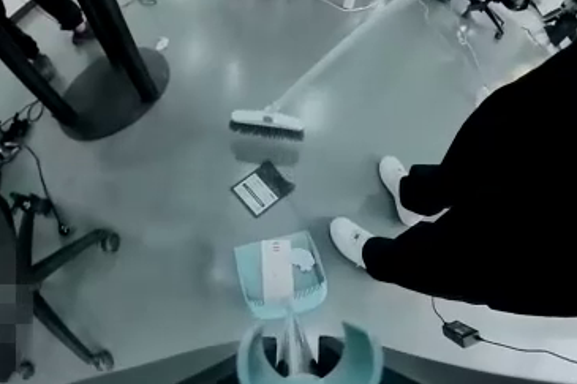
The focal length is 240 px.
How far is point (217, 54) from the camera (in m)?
0.959
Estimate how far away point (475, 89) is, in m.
1.158
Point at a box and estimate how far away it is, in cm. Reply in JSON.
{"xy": [260, 187], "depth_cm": 81.5}
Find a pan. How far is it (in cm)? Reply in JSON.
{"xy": [277, 271], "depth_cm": 72.5}
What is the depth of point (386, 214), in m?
0.857
